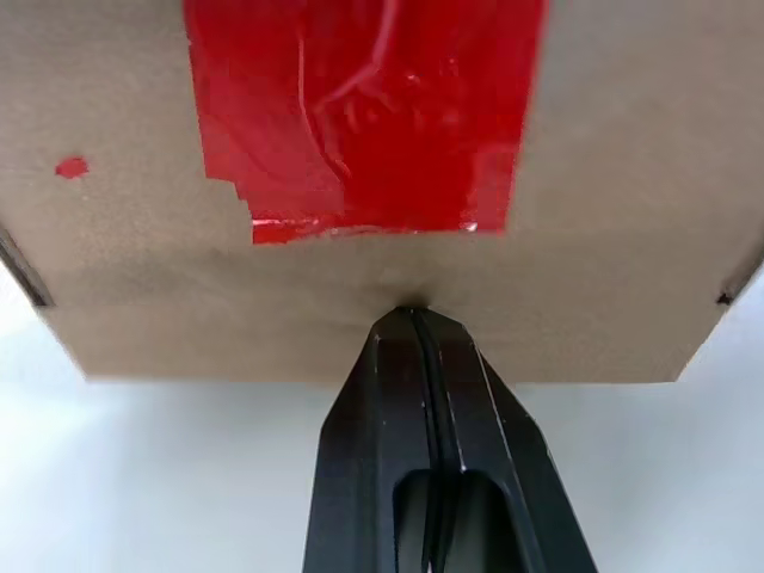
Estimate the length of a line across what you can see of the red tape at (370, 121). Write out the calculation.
Real size ≈ 4.5 cm
Edges: (198, 121), (523, 121)
Size in pixels = 523 - 198 = 325 px
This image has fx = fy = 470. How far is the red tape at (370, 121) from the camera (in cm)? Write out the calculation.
Distance from the camera = focal length * real size / size in pixels = 470 * 4.5 / 325 = 6.5 cm
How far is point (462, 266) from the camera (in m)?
0.082
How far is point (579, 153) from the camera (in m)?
0.067
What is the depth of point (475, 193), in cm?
7.1
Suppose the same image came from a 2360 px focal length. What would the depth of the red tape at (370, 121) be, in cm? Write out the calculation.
Distance from the camera = focal length * real size / size in pixels = 2360 * 4.5 / 325 = 32.7 cm
